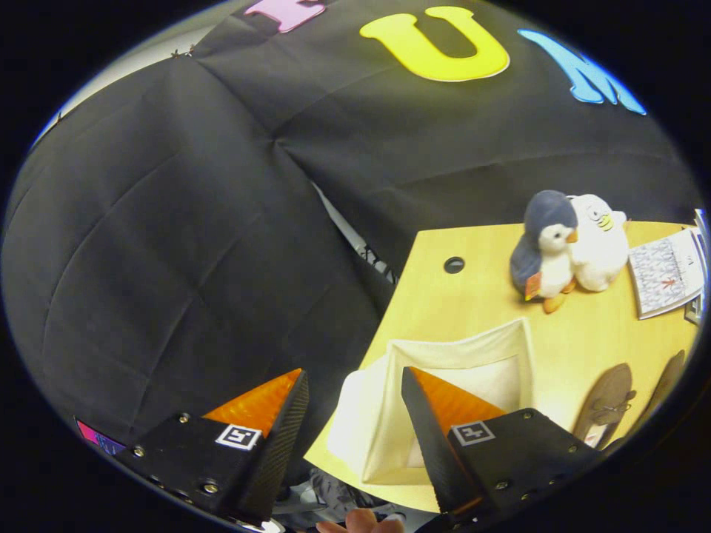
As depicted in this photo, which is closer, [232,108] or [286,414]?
[286,414]

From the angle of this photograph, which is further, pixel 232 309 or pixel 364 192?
pixel 364 192

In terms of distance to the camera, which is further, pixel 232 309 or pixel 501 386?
pixel 232 309

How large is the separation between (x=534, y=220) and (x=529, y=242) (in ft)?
0.201

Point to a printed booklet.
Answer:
(665, 274)

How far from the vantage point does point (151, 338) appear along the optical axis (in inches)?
18.07

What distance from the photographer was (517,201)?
55.1cm

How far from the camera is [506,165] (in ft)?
1.597

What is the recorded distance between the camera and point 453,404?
0.293 feet

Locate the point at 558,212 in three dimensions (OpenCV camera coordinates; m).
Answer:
(0.301, -0.098, 0.260)

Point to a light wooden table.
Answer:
[577, 332]

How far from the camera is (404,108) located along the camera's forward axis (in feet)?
1.605

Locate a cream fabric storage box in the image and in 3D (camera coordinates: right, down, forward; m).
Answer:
(444, 369), at (0.167, 0.221, 0.396)

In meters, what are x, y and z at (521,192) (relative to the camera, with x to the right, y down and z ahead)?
(0.449, -0.238, 0.521)

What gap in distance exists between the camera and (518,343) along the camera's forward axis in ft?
0.951

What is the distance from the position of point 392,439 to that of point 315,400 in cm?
67.0

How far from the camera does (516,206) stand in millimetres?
566

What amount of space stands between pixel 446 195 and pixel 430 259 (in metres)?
0.227

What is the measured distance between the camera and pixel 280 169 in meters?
0.738

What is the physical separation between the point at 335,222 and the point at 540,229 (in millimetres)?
760
